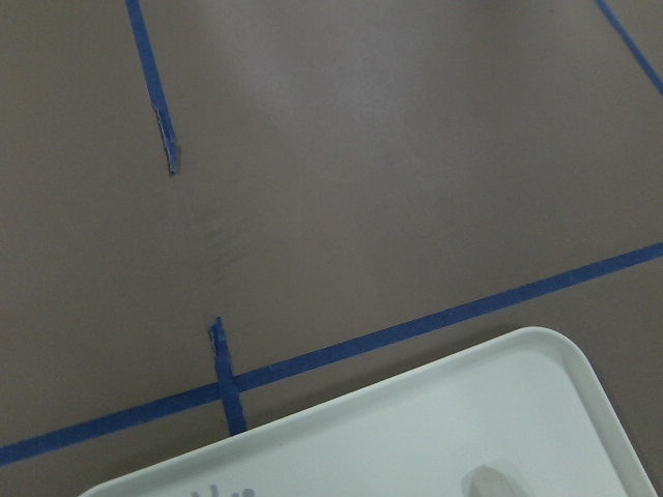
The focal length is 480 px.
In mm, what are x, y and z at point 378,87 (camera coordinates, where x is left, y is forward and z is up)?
(-35, 365, 124)

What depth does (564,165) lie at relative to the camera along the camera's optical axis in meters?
0.357

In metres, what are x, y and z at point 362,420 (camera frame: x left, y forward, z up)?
(-0.017, 0.274, -0.096)

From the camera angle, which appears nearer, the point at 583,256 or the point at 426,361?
the point at 426,361

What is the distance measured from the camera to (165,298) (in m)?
0.289

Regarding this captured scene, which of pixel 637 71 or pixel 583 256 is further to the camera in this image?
pixel 637 71

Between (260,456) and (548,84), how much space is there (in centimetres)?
34.7

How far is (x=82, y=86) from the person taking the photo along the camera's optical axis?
0.337 m

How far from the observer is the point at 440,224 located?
1.075 feet

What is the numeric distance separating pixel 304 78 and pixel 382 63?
0.210 ft

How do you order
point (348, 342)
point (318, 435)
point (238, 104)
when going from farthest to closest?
1. point (238, 104)
2. point (348, 342)
3. point (318, 435)

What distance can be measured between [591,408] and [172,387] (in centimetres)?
24.7

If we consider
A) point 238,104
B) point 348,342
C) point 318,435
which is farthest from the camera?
point 238,104

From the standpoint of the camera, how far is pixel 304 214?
31.9 centimetres

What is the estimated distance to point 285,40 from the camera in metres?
0.372

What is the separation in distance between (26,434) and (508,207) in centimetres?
32.4

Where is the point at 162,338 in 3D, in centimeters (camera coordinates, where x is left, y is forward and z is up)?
(9.9, 28.1, -5.1)

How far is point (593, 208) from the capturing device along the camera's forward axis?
1.136 feet

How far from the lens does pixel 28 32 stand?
349 millimetres

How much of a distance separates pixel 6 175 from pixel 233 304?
170 mm

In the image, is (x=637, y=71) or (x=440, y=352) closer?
(x=440, y=352)

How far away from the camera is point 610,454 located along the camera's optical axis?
0.924 ft

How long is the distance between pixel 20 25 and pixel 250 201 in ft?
0.727
